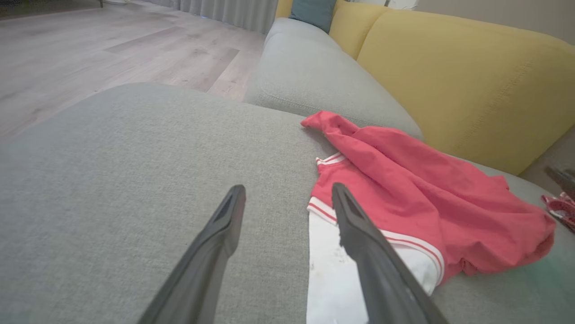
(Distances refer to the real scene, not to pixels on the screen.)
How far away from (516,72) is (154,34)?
7.748 feet

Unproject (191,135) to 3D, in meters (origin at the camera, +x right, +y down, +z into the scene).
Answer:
(-0.124, -0.047, 0.283)

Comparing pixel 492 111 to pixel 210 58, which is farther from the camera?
pixel 210 58

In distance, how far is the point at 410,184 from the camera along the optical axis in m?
0.254

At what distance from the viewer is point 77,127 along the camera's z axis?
254 mm

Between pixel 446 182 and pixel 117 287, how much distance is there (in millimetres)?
369

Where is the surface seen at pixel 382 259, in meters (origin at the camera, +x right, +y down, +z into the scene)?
(0.030, 0.027, 0.068)

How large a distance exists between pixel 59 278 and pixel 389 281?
203 millimetres

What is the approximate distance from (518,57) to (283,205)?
715 millimetres

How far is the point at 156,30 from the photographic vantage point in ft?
6.386

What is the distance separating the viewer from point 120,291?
0.470 feet

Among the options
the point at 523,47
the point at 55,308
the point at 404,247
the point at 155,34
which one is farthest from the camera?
the point at 155,34

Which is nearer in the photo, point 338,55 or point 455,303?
point 455,303

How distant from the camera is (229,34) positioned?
2.598 meters

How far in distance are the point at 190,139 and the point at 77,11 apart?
2732mm

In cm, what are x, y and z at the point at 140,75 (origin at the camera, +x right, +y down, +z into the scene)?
(-82.4, -54.2, 120.1)

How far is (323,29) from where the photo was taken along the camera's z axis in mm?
2351

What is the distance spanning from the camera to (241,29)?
10.026 feet

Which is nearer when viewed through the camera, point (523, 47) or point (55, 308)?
point (55, 308)

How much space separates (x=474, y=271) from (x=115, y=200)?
13.98 inches

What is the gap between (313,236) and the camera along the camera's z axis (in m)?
0.208

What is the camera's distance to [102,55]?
1271 millimetres

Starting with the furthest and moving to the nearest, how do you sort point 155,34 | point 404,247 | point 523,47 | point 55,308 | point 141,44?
point 155,34 > point 141,44 > point 523,47 > point 404,247 > point 55,308
